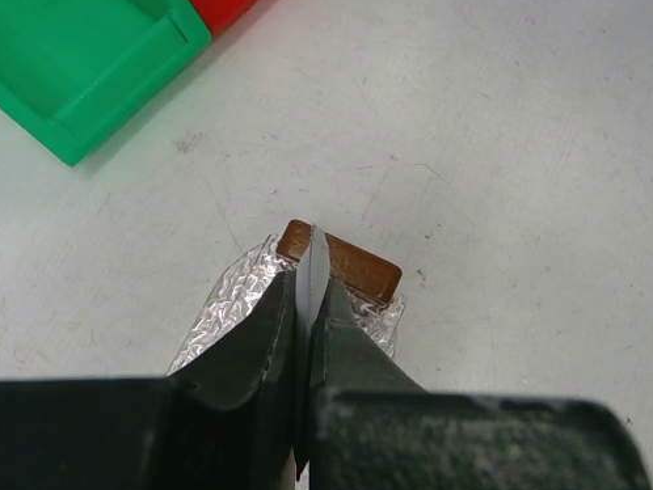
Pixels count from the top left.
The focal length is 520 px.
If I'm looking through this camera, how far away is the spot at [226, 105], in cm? About 34.3 cm from the camera.
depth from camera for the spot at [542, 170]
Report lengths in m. I'd say 0.343 m.
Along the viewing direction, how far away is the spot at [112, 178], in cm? 32.9 cm, roughly.
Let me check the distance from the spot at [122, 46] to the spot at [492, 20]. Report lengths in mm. They're about 259 mm apart.
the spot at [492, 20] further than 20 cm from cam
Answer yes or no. yes
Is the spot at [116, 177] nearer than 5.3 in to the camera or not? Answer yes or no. no
